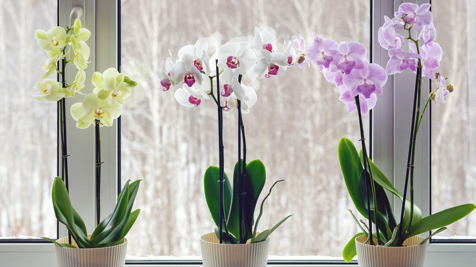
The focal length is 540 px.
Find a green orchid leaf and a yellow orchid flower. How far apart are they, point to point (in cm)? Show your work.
Green orchid leaf: at (393, 190), depth: about 103.7 cm
Yellow orchid flower: at (50, 90), depth: about 99.8 cm
Offset across the image: about 67.0 cm
Depth offset = 103.7 - 99.8 = 3.9 cm
Straight-line distance = sqrt(offset across the image^2 + depth offset^2) = sqrt(67.0^2 + 3.9^2) = 67.1 cm
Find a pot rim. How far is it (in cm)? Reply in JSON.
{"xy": [229, 244], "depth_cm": 99.5}
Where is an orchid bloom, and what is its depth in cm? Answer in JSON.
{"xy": [95, 111], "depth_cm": 100.2}
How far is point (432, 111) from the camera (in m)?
1.183
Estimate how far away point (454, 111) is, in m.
1.186
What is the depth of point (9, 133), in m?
1.188
